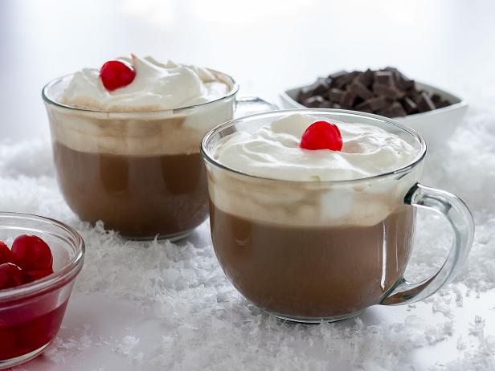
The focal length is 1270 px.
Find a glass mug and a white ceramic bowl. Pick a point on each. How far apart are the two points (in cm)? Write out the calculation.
Glass mug: at (326, 230), depth ~ 54.9 cm
White ceramic bowl: at (418, 122), depth ~ 80.0 cm
Difference across the image ~ 9.4 cm
Depth difference = 80.0 - 54.9 = 25.1 cm
Distance = sqrt(difference across the image**2 + depth difference**2) = sqrt(9.4**2 + 25.1**2) = 26.8 cm
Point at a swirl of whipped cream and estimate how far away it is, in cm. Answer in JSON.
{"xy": [314, 163], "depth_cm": 55.4}
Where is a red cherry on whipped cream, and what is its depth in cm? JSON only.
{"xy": [321, 136], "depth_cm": 56.8}
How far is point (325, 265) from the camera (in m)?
0.556
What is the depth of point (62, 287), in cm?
56.0
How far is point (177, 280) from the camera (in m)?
0.630
